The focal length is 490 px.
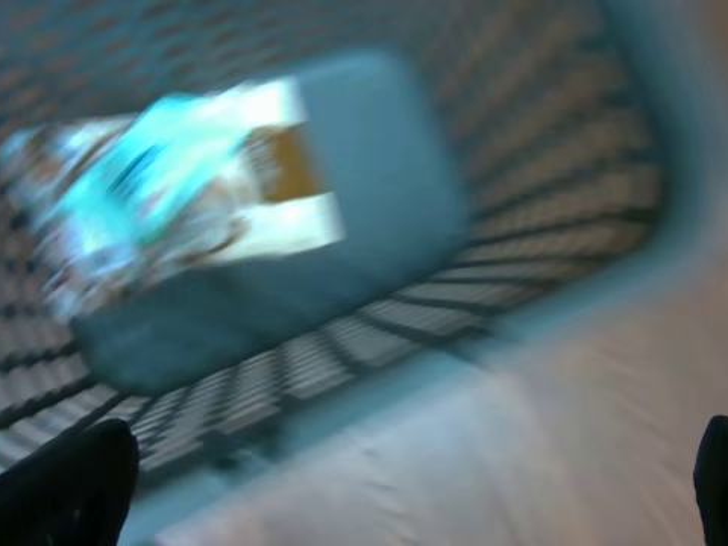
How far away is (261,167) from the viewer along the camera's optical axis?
16.87 inches

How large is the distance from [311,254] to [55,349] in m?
0.207

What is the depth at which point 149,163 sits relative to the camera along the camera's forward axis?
1.279 ft

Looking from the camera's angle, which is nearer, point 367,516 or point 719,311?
point 367,516

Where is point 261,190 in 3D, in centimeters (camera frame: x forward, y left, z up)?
(42.5, 8.6, 7.0)

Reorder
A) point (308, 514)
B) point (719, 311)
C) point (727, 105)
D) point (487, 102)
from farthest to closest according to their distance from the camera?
point (727, 105)
point (719, 311)
point (308, 514)
point (487, 102)

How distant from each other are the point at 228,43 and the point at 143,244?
171 millimetres

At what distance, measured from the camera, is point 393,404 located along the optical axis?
0.207 metres

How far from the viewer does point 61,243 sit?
0.395 metres

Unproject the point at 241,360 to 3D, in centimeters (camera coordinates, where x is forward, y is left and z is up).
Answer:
(42.6, 10.2, -7.4)

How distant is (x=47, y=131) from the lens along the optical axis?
400mm

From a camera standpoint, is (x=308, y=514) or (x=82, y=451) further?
(x=308, y=514)

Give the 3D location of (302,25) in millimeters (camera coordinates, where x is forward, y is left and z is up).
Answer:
(404, 49, 202)

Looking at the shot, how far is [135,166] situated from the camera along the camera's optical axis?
38.8cm

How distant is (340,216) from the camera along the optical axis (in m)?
0.455

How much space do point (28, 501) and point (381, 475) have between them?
0.441 m

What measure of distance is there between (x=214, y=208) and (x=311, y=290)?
0.107m

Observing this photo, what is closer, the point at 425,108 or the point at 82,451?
the point at 82,451

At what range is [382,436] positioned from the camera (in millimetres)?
473

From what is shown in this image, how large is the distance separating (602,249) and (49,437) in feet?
1.132

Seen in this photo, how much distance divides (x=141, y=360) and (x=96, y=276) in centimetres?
7.7

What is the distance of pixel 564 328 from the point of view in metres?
0.218

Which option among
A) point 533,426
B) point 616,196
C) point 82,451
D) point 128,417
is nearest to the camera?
point 82,451
